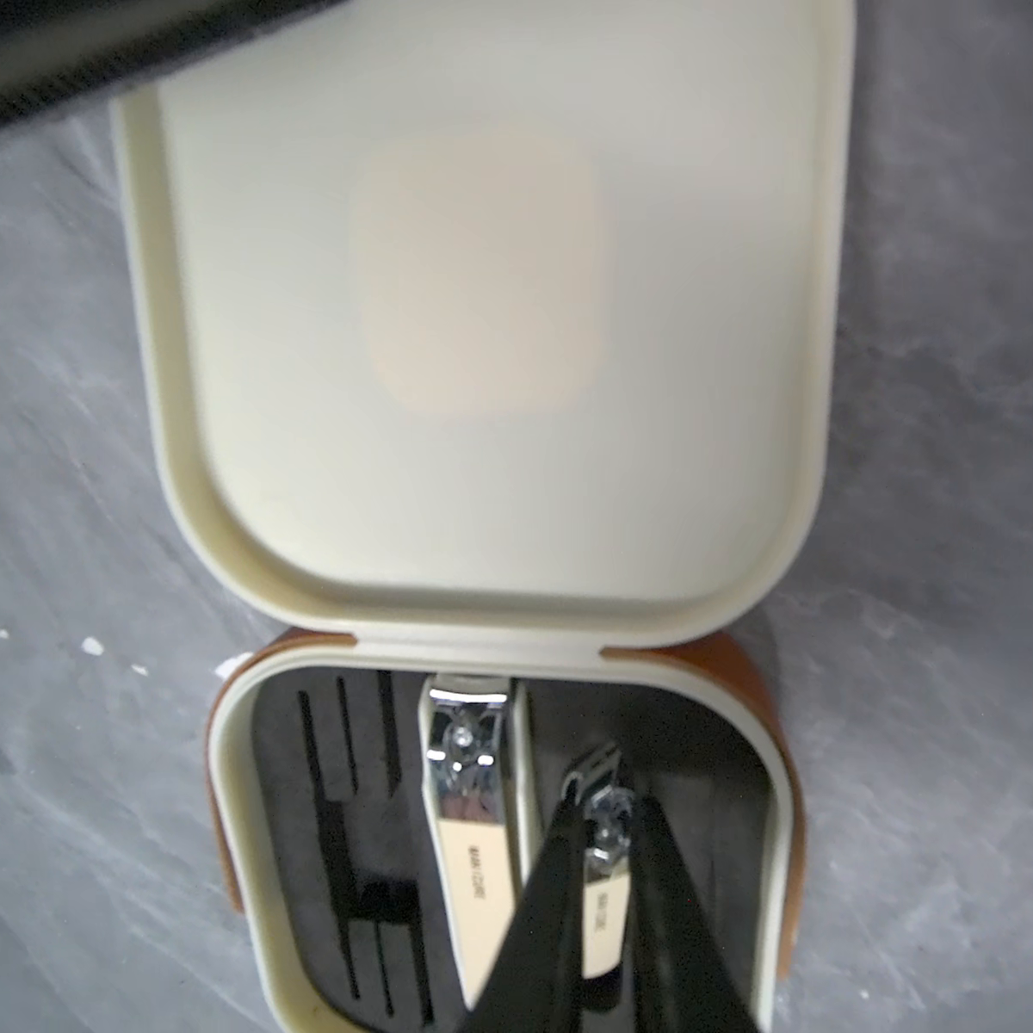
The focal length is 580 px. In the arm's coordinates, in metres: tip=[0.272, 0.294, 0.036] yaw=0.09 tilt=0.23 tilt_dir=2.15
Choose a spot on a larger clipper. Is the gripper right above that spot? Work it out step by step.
Larger clipper: at (467, 806)
Going straight down, the gripper lands at: (583, 815)
Offset right in the picture ≈ -0.021 m
Offset up in the picture ≈ 0.000 m
Picture right, in the arm's axes = (cos(yaw), sin(yaw)) = (cos(0.09), sin(0.09)) = (0.996, 0.090)
Picture up, in the arm's axes = (-sin(yaw), cos(yaw)) = (-0.090, 0.996)
Move = offset right × picture right + offset up × picture up = -0.021 × (0.996, 0.090) + 0.000 × (-0.090, 0.996) = (-0.021, -0.002) m
New position = tip + move = (0.272, 0.294) + (-0.021, -0.002) = (0.251, 0.292) m
Distance to move = √((-0.021)² + (-0.002)²) = 0.021 m
Lined up (within 0.02 m)? 0.021 ≥ 0.02, so no
